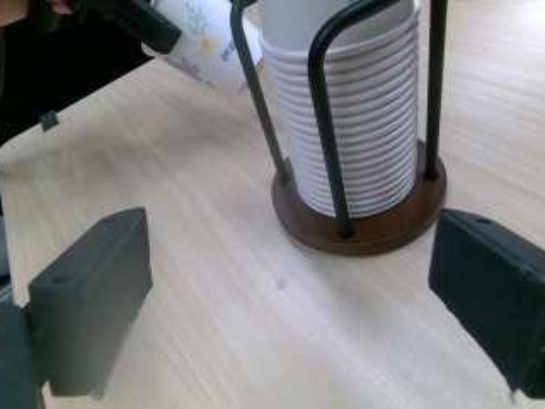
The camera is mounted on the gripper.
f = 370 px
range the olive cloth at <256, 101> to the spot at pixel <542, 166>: olive cloth not visible
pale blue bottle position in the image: no pale blue bottle in this image
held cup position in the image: <208, 51>
